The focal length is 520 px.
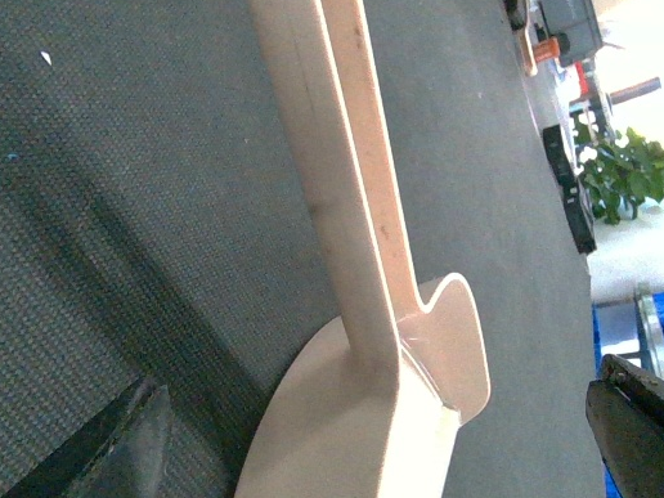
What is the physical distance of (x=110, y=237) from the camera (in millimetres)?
161

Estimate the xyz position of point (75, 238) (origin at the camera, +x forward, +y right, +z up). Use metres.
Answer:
(0.151, -0.075, 0.003)

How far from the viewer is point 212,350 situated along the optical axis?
0.19m

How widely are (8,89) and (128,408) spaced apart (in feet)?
0.35

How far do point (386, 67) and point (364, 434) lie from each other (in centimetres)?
33.5

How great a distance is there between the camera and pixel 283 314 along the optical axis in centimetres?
22.7

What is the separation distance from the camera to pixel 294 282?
0.24 meters

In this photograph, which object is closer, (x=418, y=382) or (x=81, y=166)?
(x=81, y=166)

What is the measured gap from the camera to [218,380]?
0.19m

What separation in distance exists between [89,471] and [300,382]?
123 millimetres

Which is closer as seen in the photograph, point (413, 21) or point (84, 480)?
point (84, 480)

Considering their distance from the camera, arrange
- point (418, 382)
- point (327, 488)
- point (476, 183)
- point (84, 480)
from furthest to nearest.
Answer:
point (476, 183) → point (418, 382) → point (327, 488) → point (84, 480)

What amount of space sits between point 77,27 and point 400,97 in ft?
0.99

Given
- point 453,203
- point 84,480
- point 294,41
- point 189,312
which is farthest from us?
point 453,203

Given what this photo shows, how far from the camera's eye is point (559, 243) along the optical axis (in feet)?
3.52

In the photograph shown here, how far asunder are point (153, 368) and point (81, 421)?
0.090 ft

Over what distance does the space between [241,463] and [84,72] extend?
0.473ft

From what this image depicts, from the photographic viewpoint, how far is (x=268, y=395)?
20.7 centimetres

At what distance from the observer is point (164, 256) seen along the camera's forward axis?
17.7cm

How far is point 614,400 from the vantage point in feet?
0.30

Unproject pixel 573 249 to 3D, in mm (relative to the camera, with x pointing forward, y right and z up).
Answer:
(1244, 583, 0)

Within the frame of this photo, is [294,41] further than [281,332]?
No

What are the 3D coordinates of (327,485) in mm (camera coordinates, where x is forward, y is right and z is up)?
(150, -1, -70)
